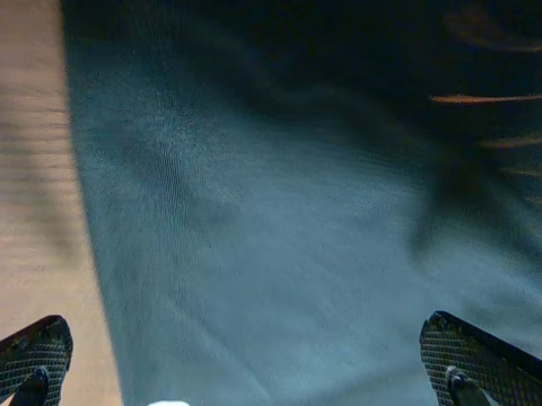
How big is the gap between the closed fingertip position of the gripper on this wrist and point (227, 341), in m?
0.039

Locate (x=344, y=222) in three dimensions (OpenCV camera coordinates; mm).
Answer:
(20, 6, 104)

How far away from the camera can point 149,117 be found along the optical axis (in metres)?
0.083

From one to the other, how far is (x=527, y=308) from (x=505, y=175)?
61mm

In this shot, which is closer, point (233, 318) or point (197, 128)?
point (197, 128)

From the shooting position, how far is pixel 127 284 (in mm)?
111

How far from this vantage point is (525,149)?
0.316ft

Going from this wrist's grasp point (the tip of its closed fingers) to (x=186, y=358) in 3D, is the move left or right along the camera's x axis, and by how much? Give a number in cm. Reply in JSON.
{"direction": "left", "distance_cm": 2.4}

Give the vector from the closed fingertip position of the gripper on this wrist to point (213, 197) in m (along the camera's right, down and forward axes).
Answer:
(-0.008, -0.035, 0.001)

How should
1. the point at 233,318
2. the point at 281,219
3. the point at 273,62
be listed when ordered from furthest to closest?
the point at 233,318, the point at 281,219, the point at 273,62

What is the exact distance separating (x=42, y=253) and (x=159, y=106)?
5.8cm

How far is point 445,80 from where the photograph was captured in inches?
3.32

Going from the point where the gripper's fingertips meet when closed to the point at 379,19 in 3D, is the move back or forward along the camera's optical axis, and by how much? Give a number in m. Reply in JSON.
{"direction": "back", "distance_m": 0.019}

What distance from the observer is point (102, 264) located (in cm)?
10.5

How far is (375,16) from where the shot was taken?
7.5 cm

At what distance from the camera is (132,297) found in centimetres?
11.4

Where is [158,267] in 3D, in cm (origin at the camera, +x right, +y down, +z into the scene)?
(-3.4, 2.0, 10.8)

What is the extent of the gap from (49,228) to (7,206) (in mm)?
12

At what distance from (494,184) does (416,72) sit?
0.135 ft

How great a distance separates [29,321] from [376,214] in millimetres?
116

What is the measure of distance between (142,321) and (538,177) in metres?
0.125

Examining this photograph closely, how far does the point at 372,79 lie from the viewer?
83mm

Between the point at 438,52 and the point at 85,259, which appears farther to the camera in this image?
the point at 85,259

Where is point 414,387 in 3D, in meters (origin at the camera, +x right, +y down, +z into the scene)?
(0.060, 0.077, 0.156)

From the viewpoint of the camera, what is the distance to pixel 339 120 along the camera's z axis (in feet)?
0.287

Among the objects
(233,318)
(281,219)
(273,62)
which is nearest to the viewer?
(273,62)

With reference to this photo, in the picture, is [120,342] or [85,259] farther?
[120,342]
